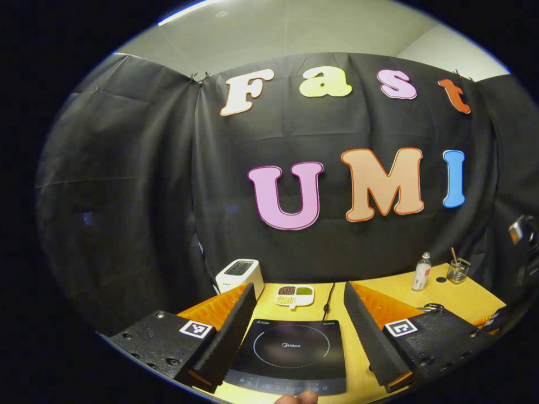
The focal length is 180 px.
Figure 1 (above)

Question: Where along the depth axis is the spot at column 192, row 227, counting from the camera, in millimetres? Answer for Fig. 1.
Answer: Roughly 838 millimeters.

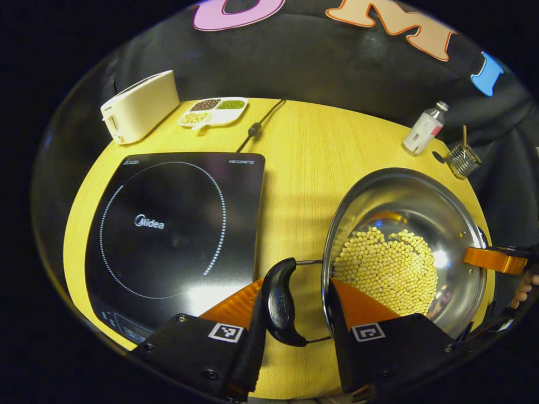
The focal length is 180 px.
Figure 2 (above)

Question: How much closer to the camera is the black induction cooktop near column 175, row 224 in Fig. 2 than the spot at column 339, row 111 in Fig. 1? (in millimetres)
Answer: 417 millimeters.

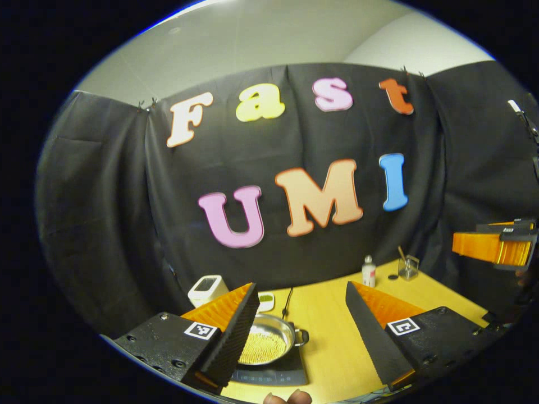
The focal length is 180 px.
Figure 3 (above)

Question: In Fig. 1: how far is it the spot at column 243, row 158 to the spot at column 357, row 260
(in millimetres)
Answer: Roughly 698 millimeters.

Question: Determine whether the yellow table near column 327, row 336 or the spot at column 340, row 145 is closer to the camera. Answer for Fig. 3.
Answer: The yellow table near column 327, row 336.

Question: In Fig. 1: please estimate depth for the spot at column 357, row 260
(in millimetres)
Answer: Roughly 647 millimeters.

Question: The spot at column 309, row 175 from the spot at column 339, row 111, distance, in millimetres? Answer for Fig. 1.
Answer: Roughly 335 millimeters.

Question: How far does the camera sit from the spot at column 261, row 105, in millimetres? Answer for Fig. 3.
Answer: Roughly 729 millimeters.

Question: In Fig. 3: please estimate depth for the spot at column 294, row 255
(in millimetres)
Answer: Roughly 790 millimeters.

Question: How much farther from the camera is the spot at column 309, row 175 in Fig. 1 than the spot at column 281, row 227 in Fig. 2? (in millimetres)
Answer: 426 millimeters.

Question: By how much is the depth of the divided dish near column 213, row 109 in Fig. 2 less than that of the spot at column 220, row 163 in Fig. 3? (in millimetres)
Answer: 400 millimeters.

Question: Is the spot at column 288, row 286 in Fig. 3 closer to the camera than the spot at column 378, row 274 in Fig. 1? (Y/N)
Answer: N.

